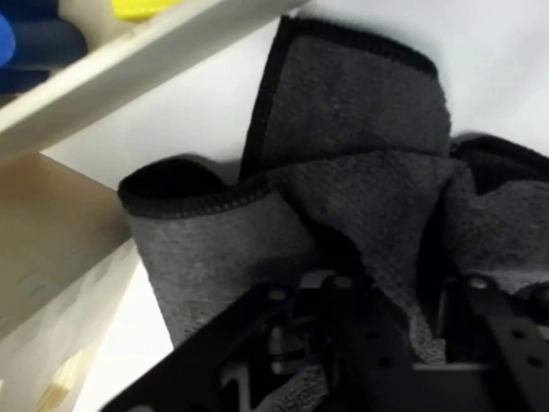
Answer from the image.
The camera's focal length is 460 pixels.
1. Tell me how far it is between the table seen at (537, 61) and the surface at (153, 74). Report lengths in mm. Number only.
130
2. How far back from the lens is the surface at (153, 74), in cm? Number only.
15
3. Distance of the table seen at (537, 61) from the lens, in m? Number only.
0.16
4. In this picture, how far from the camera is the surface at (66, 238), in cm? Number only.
15
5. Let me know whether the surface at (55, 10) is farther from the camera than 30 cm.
No
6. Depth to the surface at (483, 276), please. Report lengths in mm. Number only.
128
